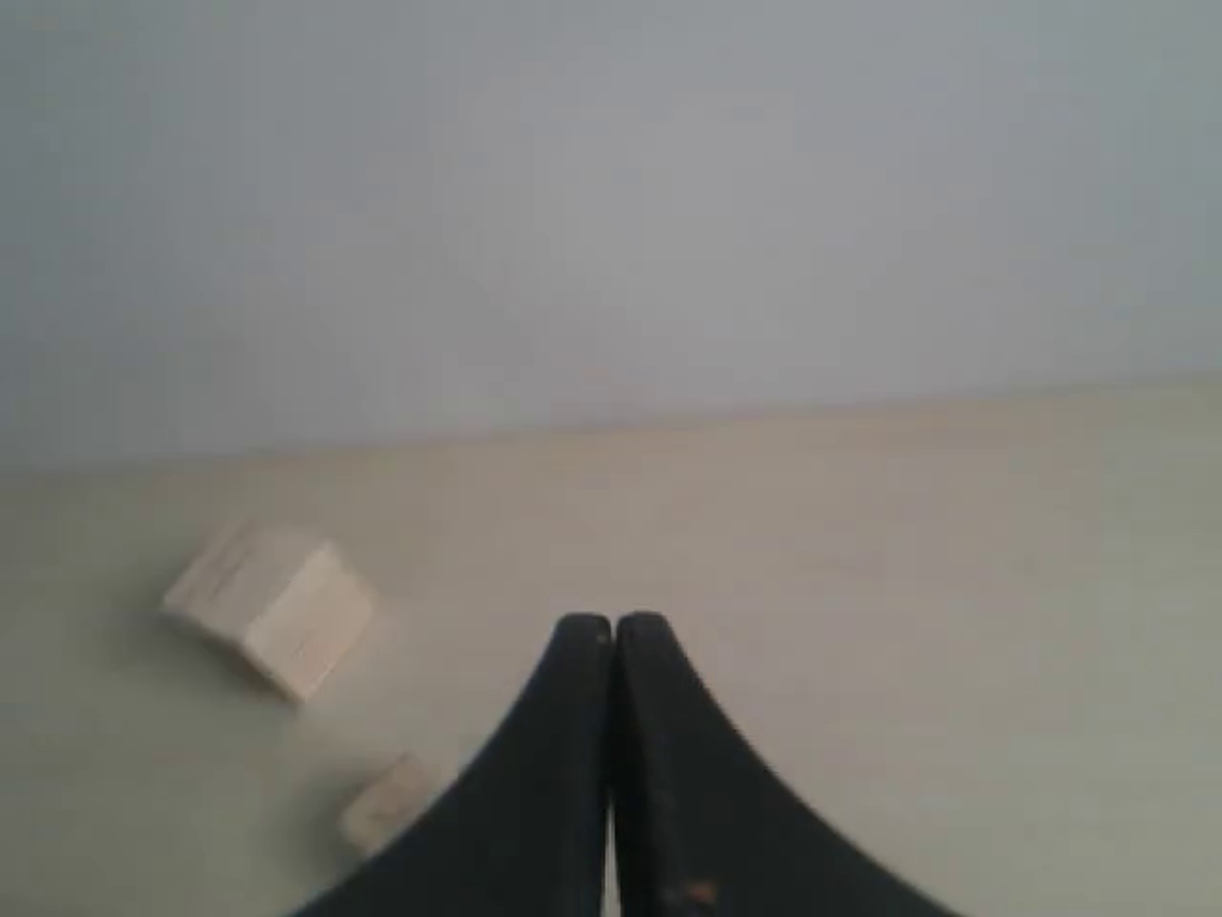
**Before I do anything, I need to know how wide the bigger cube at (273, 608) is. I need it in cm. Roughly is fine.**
Maybe 11 centimetres.

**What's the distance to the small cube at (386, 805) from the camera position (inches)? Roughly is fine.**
19 inches from the camera.

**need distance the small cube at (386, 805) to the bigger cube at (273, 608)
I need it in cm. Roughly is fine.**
Roughly 14 centimetres.

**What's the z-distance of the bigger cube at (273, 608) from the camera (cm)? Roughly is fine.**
Estimated at 54 centimetres.

